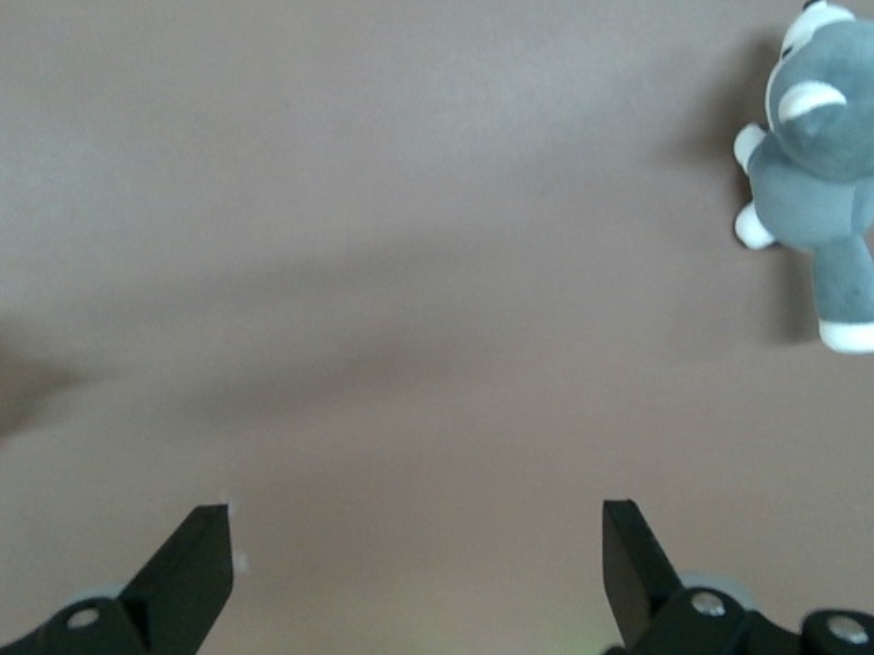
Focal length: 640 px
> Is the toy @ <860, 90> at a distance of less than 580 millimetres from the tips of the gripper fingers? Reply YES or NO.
YES
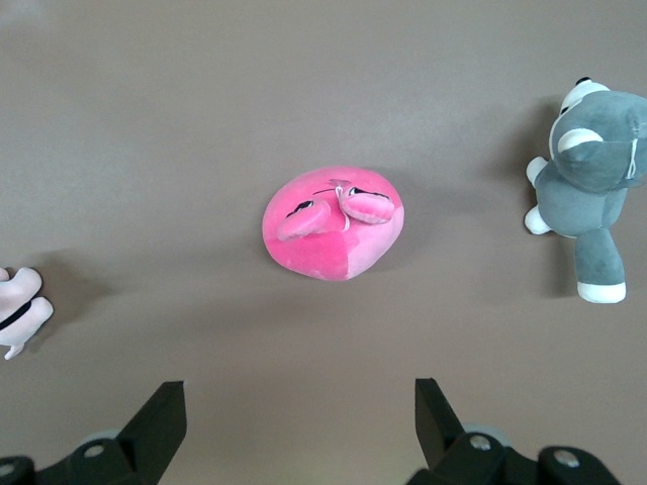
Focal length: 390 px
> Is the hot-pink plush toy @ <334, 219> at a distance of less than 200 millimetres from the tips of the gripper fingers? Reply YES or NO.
NO
